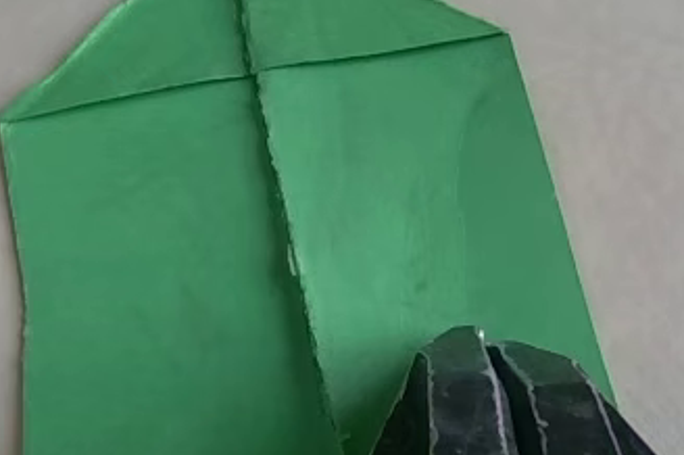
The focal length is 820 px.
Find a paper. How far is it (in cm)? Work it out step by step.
Position in the image: (278, 178)
Opposite edges: (23, 380), (511, 56)
Size in the image = √((511 − 23)² + (380 − 56)²) = 586 px
True size ≈ 8.4 cm
Depth = focal length × true size ÷ size in the image = 820 × 8.4 ÷ 586 = 11.8 cm
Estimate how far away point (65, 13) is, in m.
0.131
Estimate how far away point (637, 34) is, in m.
0.131
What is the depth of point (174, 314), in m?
0.109
